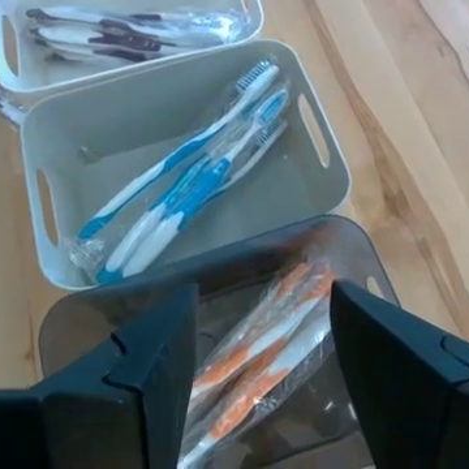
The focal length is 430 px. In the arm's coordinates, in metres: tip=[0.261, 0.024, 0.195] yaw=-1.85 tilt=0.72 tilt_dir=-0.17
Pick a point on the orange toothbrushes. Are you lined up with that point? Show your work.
Orange toothbrushes: pixel (255, 340)
Where the gripper would land if it went straight down: (276, 354)
Gap right in the picture ≈ -0.013 m
Gap up in the picture ≈ 0.009 m
Picture right, in the arm's axes = (cos(yaw), sin(yaw)) = (cos(-1.85), sin(-1.85)) = (-0.276, -0.961)
Picture up, in the arm's axes = (-sin(yaw), cos(yaw)) = (0.961, -0.276)
Move = gap right × picture right + gap up × picture up = -0.013 × (-0.276, -0.961) + 0.009 × (0.961, -0.276) = (0.012, 0.010) m
Goal = tip + move = (0.261, 0.024) + (0.012, 0.010) = (0.273, 0.034) m
Length of the move = √(0.012² + 0.010²) = 0.016 m
Lined up (within 0.02 m)? 0.016 < 0.02, so yes
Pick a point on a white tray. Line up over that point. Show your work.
White tray: pixel (321, 143)
Where the gripper would land if it went straight down: (276, 354)
Gap right in the picture ≈ 0.034 m
Gap up in the picture ≈ 0.142 m
Picture right, in the arm's axes = (cos(yaw), sin(yaw)) = (cos(-1.85), sin(-1.85)) = (-0.276, -0.961)
Picture up, in the arm's axes = (-sin(yaw), cos(yaw)) = (0.961, -0.276)
Move = gap right × picture right + gap up × picture up = 0.034 × (-0.276, -0.961) + 0.142 × (0.961, -0.276) = (0.127, -0.072) m
Goal = tip + move = (0.261, 0.024) + (0.127, -0.072) = (0.388, -0.048) m
Length of the move = √(0.127² + (-0.072)²) = 0.146 m
Lined up before moving (within 0.02 m)? 0.146 ≥ 0.02, so no
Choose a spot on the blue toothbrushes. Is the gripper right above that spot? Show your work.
Blue toothbrushes: pixel (196, 190)
Where the gripper would land if it went straight down: (276, 354)
Gap right in the picture ≈ -0.054 m
Gap up in the picture ≈ 0.111 m
Picture right, in the arm's axes = (cos(yaw), sin(yaw)) = (cos(-1.85), sin(-1.85)) = (-0.276, -0.961)
Picture up, in the arm's axes = (-sin(yaw), cos(yaw)) = (0.961, -0.276)
Move = gap right × picture right + gap up × picture up = -0.054 × (-0.276, -0.961) + 0.111 × (0.961, -0.276) = (0.122, 0.021) m
Goal = tip + move = (0.261, 0.024) + (0.122, 0.021) = (0.383, 0.045) m
Length of the move = √(0.122² + 0.021²) = 0.124 m
Lined up (within 0.02 m)? 0.124 ≥ 0.02, so no
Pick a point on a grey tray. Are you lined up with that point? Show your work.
Grey tray: pixel (67, 325)
Where the gripper would land if it went straight down: (276, 354)
Gap right in the picture ≈ -0.122 m
Gap up in the picture ≈ 0.015 m
Picture right, in the arm's axes = (cos(yaw), sin(yaw)) = (cos(-1.85), sin(-1.85)) = (-0.276, -0.961)
Picture up, in the arm's axes = (-sin(yaw), cos(yaw)) = (0.961, -0.276)
Move = gap right × picture right + gap up × picture up = -0.122 × (-0.276, -0.961) + 0.015 × (0.961, -0.276) = (0.048, 0.113) m
Goal = tip + move = (0.261, 0.024) + (0.048, 0.113) = (0.309, 0.137) m
Length of the move = √(0.048² + 0.113²) = 0.123 m
Lined up (within 0.02 m)? 0.123 ≥ 0.02, so no
